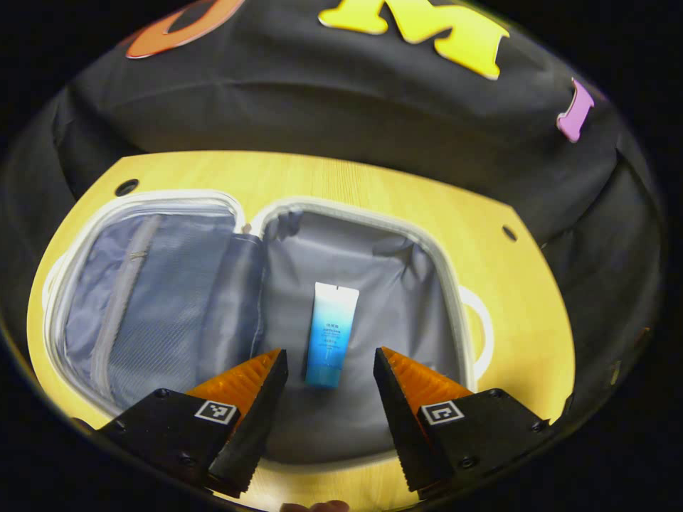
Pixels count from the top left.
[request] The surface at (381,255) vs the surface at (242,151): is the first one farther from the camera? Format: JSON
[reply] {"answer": false}
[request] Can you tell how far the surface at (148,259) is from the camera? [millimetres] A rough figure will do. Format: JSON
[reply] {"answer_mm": 165}
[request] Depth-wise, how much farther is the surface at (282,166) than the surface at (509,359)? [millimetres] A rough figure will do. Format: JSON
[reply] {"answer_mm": 134}
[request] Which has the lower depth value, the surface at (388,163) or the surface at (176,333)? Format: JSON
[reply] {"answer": "surface at (176,333)"}
